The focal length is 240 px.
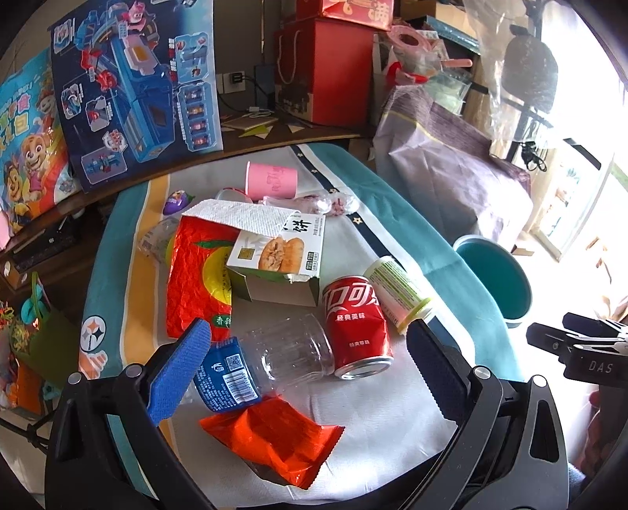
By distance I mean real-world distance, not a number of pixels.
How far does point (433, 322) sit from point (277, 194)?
0.999ft

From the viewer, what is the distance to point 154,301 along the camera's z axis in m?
0.27

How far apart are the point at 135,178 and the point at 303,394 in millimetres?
579

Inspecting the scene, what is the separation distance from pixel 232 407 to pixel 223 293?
0.404 ft

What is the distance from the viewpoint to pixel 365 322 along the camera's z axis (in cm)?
21.3

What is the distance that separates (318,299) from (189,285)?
0.14 metres

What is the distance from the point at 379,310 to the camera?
22.6cm

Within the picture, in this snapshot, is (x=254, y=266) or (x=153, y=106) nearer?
(x=254, y=266)

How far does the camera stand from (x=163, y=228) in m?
0.32

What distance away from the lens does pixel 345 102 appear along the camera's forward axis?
24.55 inches

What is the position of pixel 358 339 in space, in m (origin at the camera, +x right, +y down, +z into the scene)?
(0.045, 0.074, 0.198)

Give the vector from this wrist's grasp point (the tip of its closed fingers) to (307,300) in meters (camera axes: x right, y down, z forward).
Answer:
(0.001, 0.017, 0.140)

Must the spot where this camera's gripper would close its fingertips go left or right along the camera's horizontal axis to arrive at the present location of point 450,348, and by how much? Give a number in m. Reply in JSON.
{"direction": "right", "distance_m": 0.056}

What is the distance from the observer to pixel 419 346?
9.2 cm

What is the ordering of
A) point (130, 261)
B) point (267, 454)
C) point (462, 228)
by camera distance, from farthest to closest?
point (462, 228)
point (130, 261)
point (267, 454)

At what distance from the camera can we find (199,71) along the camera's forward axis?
36.7 centimetres

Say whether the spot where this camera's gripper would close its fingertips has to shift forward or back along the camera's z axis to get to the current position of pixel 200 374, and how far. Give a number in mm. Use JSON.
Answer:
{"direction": "forward", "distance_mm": 28}

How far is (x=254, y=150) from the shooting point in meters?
0.55

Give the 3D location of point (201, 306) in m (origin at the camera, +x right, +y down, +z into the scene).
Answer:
(-0.113, 0.056, 0.237)

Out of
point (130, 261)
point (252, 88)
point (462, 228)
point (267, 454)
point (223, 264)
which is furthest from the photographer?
point (252, 88)

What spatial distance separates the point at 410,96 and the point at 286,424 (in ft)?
2.35

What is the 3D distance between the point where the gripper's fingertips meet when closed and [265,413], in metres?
0.11

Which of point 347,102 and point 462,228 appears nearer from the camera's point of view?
point 462,228

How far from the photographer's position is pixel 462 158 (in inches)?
23.31

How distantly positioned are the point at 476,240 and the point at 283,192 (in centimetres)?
43.5

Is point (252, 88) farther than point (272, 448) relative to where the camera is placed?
Yes

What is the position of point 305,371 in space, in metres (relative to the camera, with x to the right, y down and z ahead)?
(-0.001, 0.094, 0.178)
